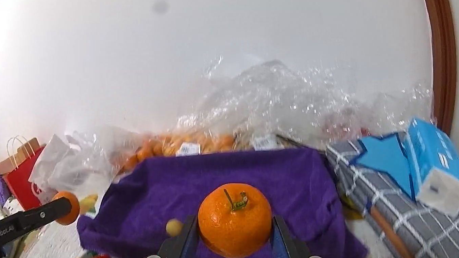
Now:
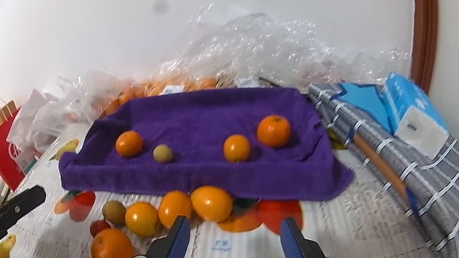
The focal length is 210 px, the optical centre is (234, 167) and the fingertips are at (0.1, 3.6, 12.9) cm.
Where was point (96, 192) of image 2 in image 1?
[112, 257]
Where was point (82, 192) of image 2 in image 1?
[100, 255]
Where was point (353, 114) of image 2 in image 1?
[371, 185]
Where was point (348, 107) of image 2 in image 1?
[366, 175]
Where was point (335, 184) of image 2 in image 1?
out of view
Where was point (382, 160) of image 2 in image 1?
[398, 237]
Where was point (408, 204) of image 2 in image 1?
out of view
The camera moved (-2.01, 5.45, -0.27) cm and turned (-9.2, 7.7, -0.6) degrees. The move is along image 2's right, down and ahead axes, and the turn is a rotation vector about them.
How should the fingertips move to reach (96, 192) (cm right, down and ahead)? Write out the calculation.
In image 1: (112, 257)
Lens distortion: too large to triangulate
Estimated depth ≈ 23.5 cm
Right of the camera ≈ -18.6 cm
Down from the camera ≈ 3.3 cm
Offset = (right, down, depth) - fingertips = (-18.6, 3.3, 23.5) - (0.1, 3.6, 12.9) = (-18.7, -0.3, 10.6) cm
Between the fingers? no
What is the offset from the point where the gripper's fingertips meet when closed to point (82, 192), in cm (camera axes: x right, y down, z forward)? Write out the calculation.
In image 1: (100, 255)
Lens distortion: too large to triangulate
Estimated depth ≈ 23.4 cm
Right of the camera ≈ -21.2 cm
Down from the camera ≈ 3.4 cm
Offset = (right, down, depth) - fingertips = (-21.2, 3.4, 23.4) - (0.1, 3.6, 12.9) = (-21.3, -0.2, 10.5) cm
Between the fingers? no
